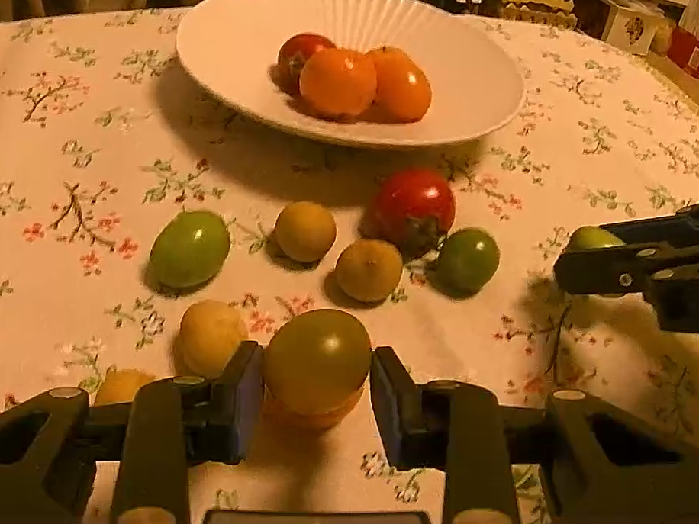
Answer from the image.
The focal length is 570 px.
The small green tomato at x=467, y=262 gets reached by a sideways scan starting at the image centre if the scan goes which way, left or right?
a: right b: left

a: right

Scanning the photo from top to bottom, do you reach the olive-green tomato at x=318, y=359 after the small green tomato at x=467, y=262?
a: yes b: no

a: yes

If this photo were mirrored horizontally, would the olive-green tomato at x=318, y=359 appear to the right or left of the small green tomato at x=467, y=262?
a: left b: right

b: right

